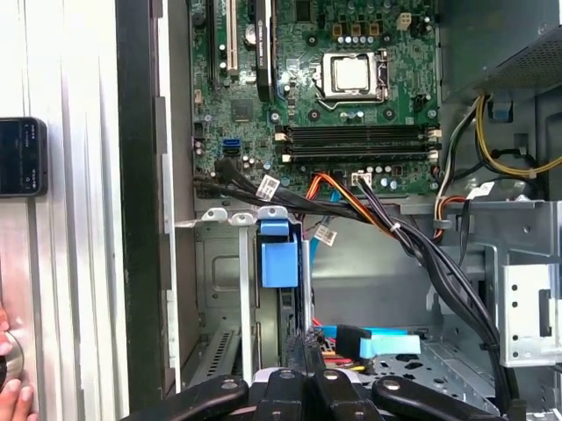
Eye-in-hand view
Question: How far does the camera sit from the spot at (x=428, y=79), in meters? A rough figure will do.
Answer: 0.34 m.

Question: What depth does the camera see the spot at (x=13, y=167) at, in meters? A rough figure will do.
Answer: 0.34 m.

Question: What's the spatial distance between the spot at (x=92, y=73) and the spot at (x=158, y=173), in meters? A rough figure will do.
Answer: 0.24 m.

Question: Tell me how far into the scene the spot at (x=430, y=151) sits, measured from the camera. (Unit: meters) A rough figure will do.
Answer: 0.33 m.

Question: For this image, determine the depth of the spot at (x=289, y=36). (Unit: meters) A rough figure will do.
Answer: 0.34 m.

Question: What depth would a depth sensor at the camera report for the spot at (x=92, y=73), in meters? A rough figure will do.
Answer: 0.36 m.

